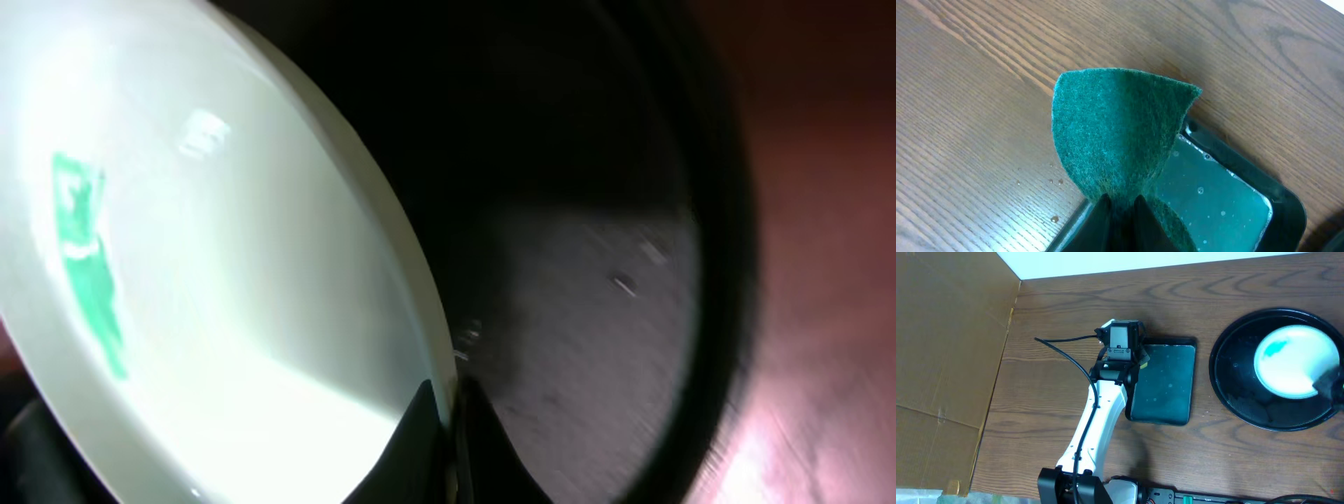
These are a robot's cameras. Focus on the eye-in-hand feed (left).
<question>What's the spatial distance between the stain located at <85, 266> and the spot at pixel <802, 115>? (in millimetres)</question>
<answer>229mm.</answer>
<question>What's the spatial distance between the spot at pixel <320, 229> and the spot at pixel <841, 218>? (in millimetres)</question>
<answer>155mm.</answer>
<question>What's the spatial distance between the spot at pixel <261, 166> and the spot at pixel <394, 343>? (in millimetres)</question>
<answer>53mm.</answer>
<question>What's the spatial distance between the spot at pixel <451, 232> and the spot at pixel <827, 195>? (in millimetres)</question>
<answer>127mm.</answer>
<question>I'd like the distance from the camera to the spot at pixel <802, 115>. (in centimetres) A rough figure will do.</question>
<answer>14cm.</answer>
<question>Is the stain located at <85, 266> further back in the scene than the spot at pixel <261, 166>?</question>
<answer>Yep.</answer>
